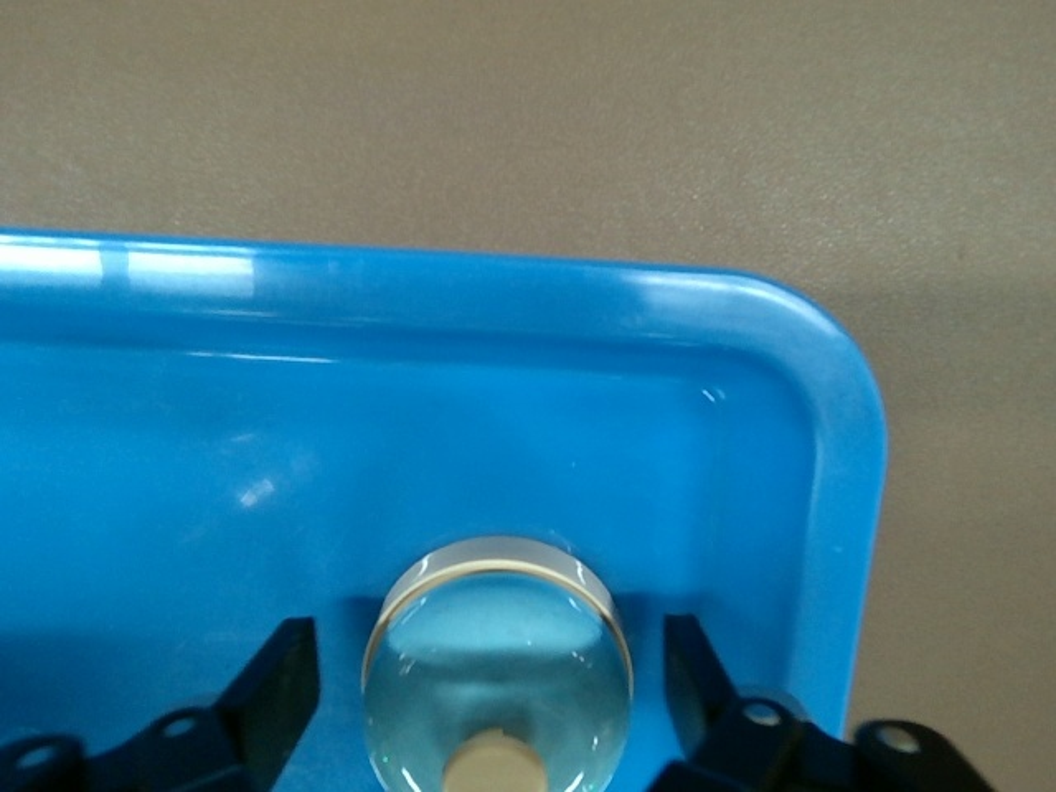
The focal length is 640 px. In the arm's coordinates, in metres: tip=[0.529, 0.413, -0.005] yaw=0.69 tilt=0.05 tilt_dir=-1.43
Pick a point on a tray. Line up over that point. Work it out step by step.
Tray: at (248, 428)
Spot straight below the gripper: (489, 630)
Gap right in the image ~ -0.054 m
Gap up in the image ~ 0.055 m
Image right, in the arm's axes = (cos(yaw), sin(yaw)) = (cos(0.69), sin(0.69)) = (0.771, 0.637)
Image up, in the arm's axes = (-sin(yaw), cos(yaw)) = (-0.637, 0.771)
Move = gap right * image right + gap up * image up = -0.054 * (0.771, 0.637) + 0.055 * (-0.637, 0.771) = (-0.077, 0.008) m
New position = tip + move = (0.529, 0.413) + (-0.077, 0.008) = (0.452, 0.421) m
Distance to move = sqrt((-0.077)**2 + 0.008**2) = 0.077 m
Lined up to begin with (within 0.02 m)? 0.077 >= 0.02, so no
